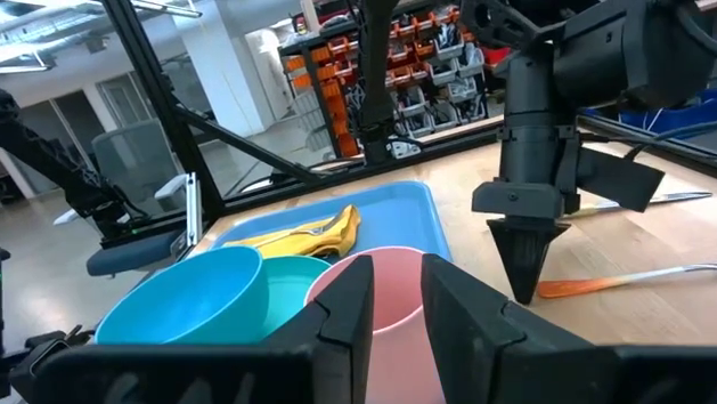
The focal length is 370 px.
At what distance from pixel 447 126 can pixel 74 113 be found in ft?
16.037

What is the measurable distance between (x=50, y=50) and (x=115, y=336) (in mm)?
5720

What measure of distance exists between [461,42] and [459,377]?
2.232m

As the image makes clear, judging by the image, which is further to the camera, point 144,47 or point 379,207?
point 144,47

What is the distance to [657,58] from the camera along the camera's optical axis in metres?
0.219

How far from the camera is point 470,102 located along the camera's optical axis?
220.8cm

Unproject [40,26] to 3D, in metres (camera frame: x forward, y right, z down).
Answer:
(4.226, -3.668, -2.018)

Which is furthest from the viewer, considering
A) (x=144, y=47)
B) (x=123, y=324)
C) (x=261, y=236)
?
(x=144, y=47)

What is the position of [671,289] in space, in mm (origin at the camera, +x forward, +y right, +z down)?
(276, 239, 67)

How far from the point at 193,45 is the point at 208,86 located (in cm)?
52.9

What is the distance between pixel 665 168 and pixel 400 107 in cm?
187.4

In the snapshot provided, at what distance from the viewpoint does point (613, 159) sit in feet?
0.901

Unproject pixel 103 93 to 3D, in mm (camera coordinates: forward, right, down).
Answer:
(4688, -3276, -1397)

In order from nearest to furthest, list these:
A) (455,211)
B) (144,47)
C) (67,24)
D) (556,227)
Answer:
(556,227), (455,211), (144,47), (67,24)

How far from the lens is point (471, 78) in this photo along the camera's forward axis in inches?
82.79

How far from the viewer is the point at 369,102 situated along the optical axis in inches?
25.52

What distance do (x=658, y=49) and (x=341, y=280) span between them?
0.252 metres

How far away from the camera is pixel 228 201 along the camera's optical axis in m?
0.786

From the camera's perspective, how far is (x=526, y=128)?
28.1 centimetres

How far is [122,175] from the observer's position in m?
2.064

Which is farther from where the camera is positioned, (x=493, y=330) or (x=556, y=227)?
(x=556, y=227)

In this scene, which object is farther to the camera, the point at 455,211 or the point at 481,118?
the point at 481,118

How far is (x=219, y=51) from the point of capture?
4846mm
